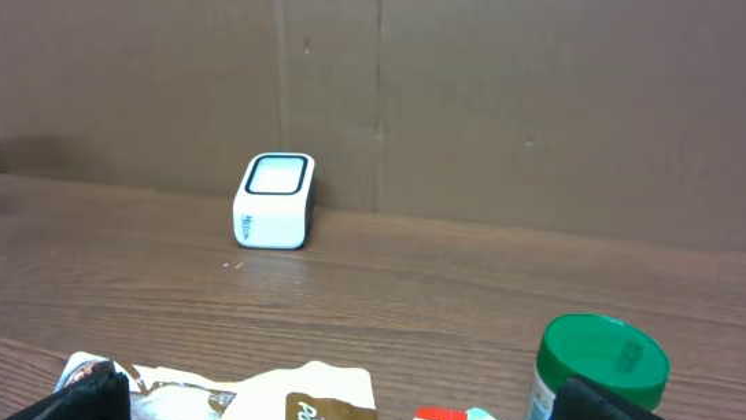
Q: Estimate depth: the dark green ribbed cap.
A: ~25.6 cm
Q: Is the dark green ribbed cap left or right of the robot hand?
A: right
